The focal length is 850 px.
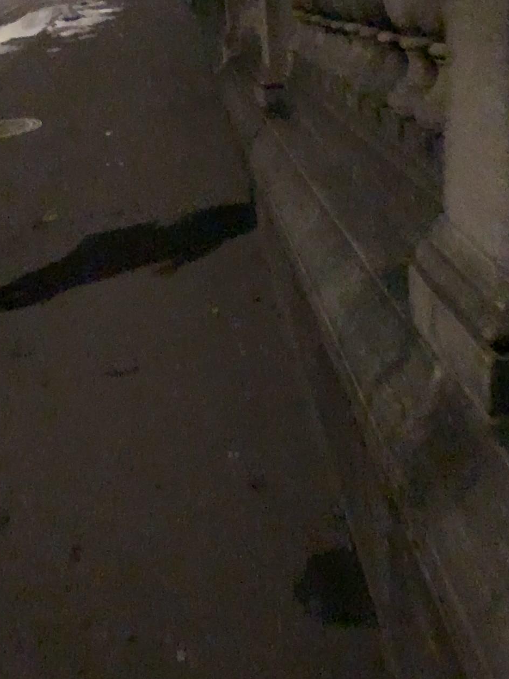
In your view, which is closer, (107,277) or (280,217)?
(280,217)

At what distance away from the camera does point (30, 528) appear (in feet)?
7.16

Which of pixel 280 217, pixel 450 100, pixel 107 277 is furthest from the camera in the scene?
pixel 107 277

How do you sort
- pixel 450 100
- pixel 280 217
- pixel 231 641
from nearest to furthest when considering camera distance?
1. pixel 450 100
2. pixel 231 641
3. pixel 280 217

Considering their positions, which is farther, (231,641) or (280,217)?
(280,217)

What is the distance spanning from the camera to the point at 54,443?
99.7 inches

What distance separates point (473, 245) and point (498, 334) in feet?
0.49

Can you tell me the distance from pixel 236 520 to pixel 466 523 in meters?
1.04

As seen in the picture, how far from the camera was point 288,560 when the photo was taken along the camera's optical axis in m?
1.95

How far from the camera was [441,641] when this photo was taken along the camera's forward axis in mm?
1163

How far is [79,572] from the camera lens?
6.58 feet

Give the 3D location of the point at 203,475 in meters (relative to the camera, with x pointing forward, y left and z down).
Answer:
(2.29, 0.13, 0.36)

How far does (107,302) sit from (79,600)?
1711 millimetres

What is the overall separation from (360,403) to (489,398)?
472 millimetres

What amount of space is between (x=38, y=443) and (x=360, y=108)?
54.3 inches

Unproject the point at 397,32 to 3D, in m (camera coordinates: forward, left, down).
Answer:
(2.24, -0.38, -0.82)

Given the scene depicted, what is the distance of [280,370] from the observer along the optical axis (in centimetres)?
274

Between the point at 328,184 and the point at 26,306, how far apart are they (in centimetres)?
148

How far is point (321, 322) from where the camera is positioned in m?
2.02

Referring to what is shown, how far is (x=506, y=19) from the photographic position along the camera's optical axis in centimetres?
107

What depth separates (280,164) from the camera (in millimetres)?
3285

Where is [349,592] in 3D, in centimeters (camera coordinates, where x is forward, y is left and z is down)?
(185, -20, 55)
